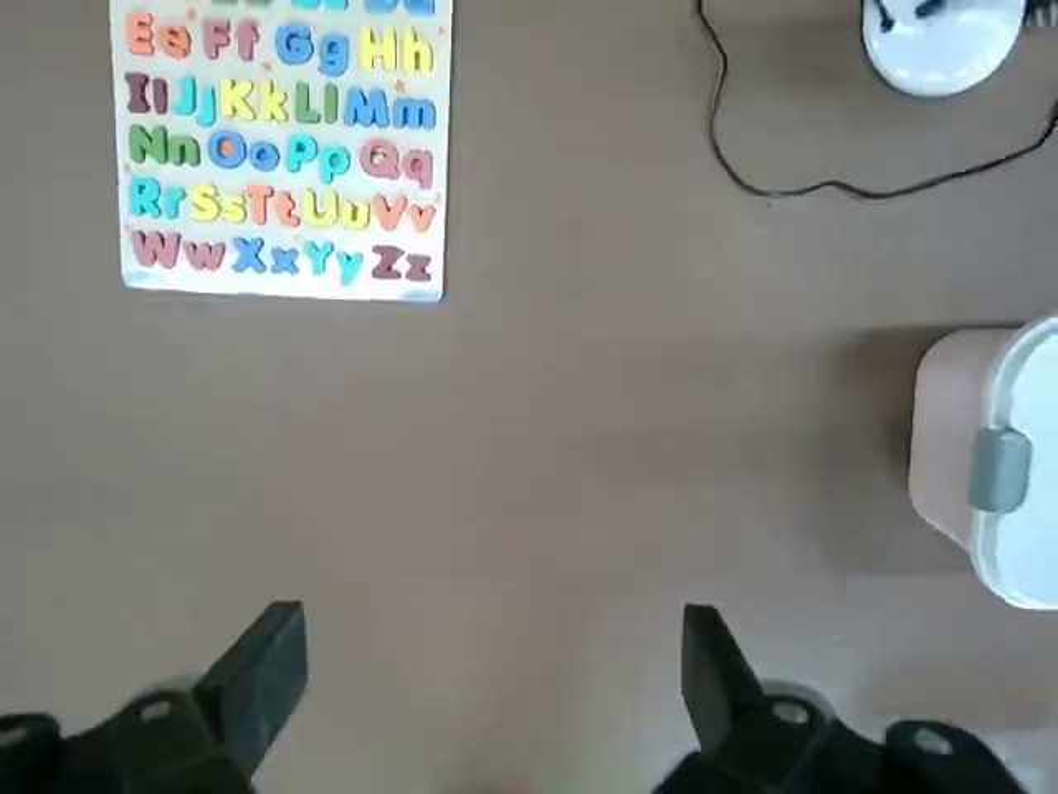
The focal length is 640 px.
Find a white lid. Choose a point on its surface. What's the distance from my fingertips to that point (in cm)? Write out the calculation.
Where the fingertips would meet: at (497, 614), depth ≈ 15.6 cm
White lid: at (1015, 467), depth ≈ 48.5 cm
Forward = object depth − fingertip depth = 48.5 − 15.6 = 32.9 cm
Right of the fingertips ≈ 37.8 cm
Down from the fingertips ≈ -0.4 cm
Distance = √(forward² + right² + down²) = √(32.9² + 37.8² + (-0.4)²) = 50.1 cm
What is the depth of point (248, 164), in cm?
58.5
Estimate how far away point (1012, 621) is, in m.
0.676
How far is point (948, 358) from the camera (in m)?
0.573
